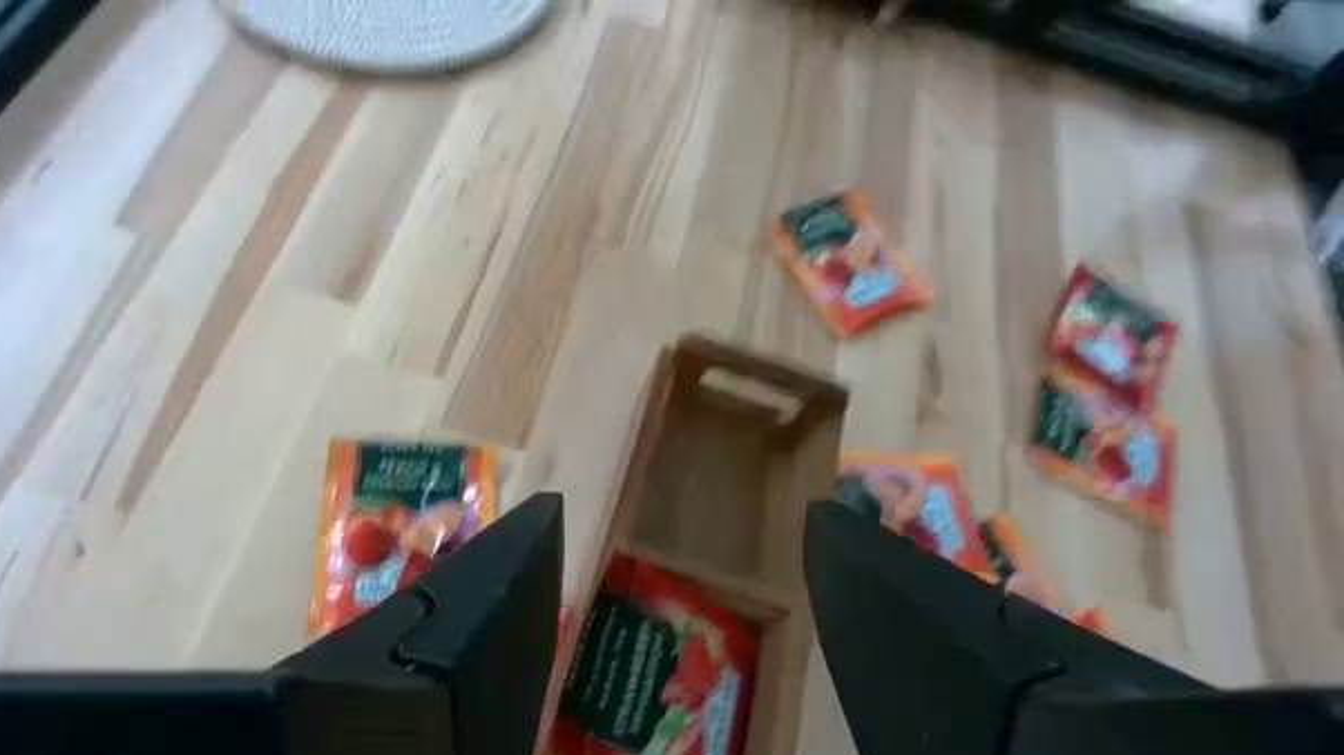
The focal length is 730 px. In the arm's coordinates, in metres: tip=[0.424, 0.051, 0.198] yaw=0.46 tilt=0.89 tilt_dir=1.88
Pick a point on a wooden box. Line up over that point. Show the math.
Wooden box: at (731, 467)
Spot straight below the gripper: (592, 688)
Error right in the image ≈ 0.063 m
Error up in the image ≈ 0.098 m
Image right, in the arm's axes = (cos(yaw), sin(yaw)) = (cos(0.46), sin(0.46)) = (0.896, 0.444)
Image up, in the arm's axes = (-sin(yaw), cos(yaw)) = (-0.444, 0.896)
Move = error right * image right + error up * image up = 0.063 * (0.896, 0.444) + 0.098 * (-0.444, 0.896) = (0.013, 0.116) m
Target = tip + move = (0.424, 0.051) + (0.013, 0.116) = (0.437, 0.167) m
Distance to move = sqrt(0.013^2 + 0.116^2) = 0.117 m
Lined up to begin with (within 0.02 m)? 0.117 >= 0.02, so no
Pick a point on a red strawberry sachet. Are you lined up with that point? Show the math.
Red strawberry sachet: at (653, 724)
Spot straight below the gripper: (592, 688)
Error right in the image ≈ 0.021 m
Error up in the image ≈ -0.009 m
Image right, in the arm's axes = (cos(yaw), sin(yaw)) = (cos(0.46), sin(0.46)) = (0.896, 0.444)
Image up, in the arm's axes = (-sin(yaw), cos(yaw)) = (-0.444, 0.896)
Move = error right * image right + error up * image up = 0.021 * (0.896, 0.444) + (-0.009) * (-0.444, 0.896) = (0.023, 0.001) m
Target = tip + move = (0.424, 0.051) + (0.023, 0.001) = (0.447, 0.052) m
Distance to move = sqrt(0.023^2 + 0.001^2) = 0.023 m
Lined up (within 0.02 m)? 0.023 >= 0.02, so no
